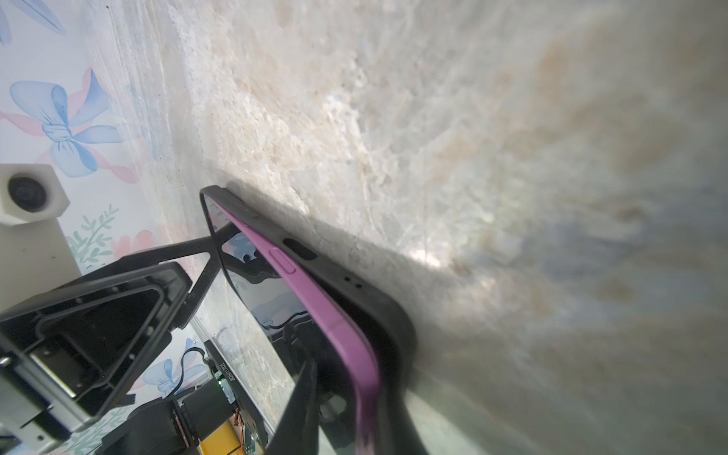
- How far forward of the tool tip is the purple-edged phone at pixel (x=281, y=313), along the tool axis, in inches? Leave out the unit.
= 0.9
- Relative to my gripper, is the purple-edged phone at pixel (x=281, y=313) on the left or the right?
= left
